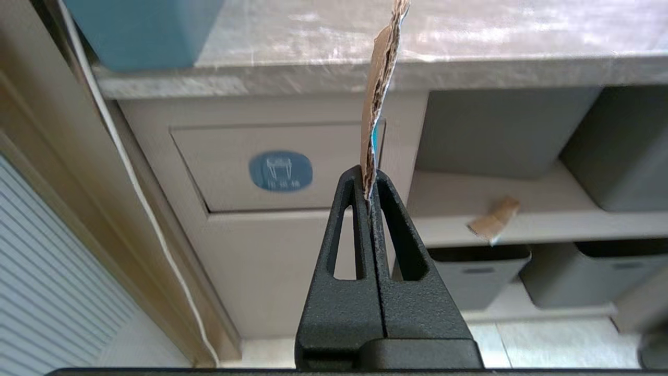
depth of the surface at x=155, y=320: 0.684 meters
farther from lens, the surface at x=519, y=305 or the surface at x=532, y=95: The surface at x=519, y=305
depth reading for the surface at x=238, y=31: 0.427 meters
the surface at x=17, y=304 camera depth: 0.387 meters
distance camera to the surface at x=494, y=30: 0.433 meters
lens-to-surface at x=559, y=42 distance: 0.409 meters
